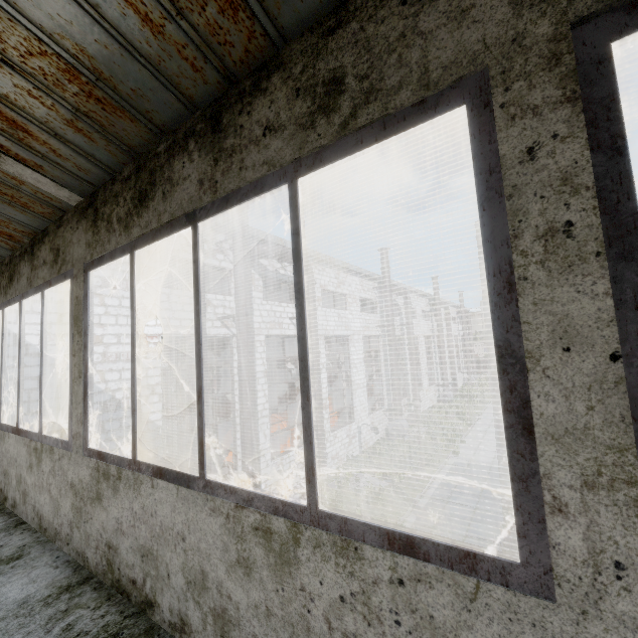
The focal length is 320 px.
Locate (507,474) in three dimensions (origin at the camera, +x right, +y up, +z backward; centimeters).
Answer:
(413, -341, -708)

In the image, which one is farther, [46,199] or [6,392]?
[6,392]

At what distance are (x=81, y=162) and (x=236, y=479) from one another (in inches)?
454

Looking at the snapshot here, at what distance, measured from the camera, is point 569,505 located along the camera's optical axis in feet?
2.76

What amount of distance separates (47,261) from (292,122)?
308 centimetres

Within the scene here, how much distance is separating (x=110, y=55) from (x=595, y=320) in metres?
2.34

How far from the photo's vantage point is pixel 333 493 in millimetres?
13478

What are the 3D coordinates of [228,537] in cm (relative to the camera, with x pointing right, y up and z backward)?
(-43, -105, -155)

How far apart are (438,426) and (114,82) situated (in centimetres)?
2523

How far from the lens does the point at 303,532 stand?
131 cm

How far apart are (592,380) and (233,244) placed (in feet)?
37.7

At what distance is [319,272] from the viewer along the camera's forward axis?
1746 centimetres

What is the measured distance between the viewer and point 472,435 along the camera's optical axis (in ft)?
68.9

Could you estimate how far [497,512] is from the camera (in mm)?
11522

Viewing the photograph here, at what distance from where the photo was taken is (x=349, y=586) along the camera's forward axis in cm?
118

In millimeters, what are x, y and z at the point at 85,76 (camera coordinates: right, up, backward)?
(-1265, 1307, -1730)

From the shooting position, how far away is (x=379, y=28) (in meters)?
1.20

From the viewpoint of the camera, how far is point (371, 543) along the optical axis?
115cm

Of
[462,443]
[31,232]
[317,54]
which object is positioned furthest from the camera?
[462,443]

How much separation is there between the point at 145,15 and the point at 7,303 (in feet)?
13.3

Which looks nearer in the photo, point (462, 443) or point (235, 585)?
point (235, 585)

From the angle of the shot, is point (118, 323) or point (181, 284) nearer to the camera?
point (118, 323)

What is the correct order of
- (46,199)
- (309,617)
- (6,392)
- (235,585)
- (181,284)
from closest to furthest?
(309,617)
(235,585)
(46,199)
(6,392)
(181,284)
